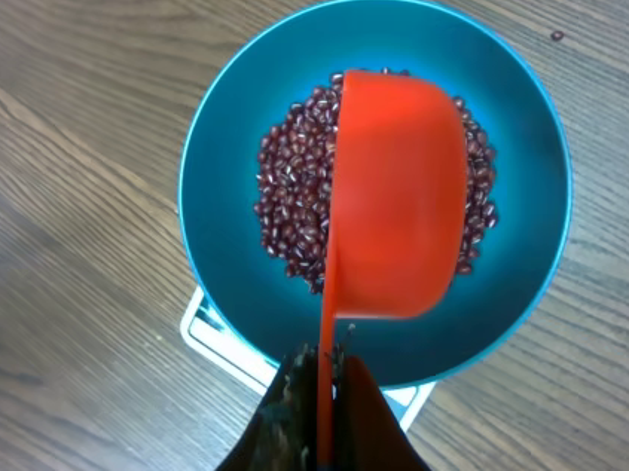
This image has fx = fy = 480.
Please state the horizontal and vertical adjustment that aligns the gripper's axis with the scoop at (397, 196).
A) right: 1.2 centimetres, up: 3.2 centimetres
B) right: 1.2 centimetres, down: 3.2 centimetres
A) right: 1.2 centimetres, up: 3.2 centimetres

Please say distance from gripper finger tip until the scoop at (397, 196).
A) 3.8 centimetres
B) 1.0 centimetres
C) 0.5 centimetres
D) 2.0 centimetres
A) 3.8 centimetres

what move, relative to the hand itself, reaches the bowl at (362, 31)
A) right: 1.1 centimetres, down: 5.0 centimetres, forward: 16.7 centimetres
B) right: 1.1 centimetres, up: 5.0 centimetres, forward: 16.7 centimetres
B) right: 1.1 centimetres, up: 5.0 centimetres, forward: 16.7 centimetres

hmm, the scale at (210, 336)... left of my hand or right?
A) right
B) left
B) left

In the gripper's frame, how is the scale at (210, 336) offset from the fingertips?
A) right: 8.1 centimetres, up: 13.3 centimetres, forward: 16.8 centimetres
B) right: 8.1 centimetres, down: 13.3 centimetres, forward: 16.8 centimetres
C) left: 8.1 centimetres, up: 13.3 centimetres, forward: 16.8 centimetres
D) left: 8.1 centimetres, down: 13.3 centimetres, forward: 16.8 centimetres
D) left: 8.1 centimetres, down: 13.3 centimetres, forward: 16.8 centimetres

